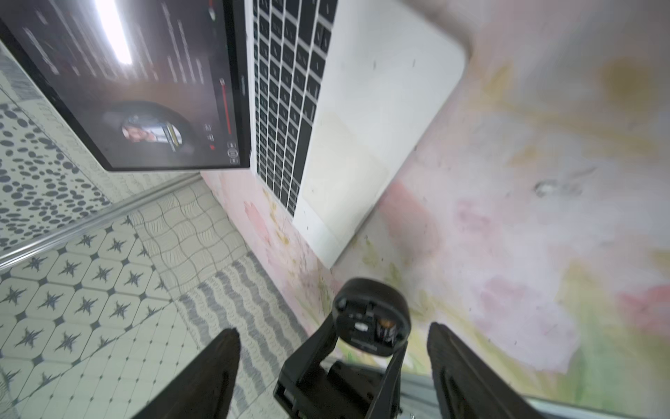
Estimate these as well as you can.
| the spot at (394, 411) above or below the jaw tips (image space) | Below. |
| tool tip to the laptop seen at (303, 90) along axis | 7 in. |
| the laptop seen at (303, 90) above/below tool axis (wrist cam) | Up by 3 in. |
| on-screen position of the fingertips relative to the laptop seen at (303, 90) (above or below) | Below. |
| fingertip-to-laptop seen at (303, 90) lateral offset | Left by 1 in. |
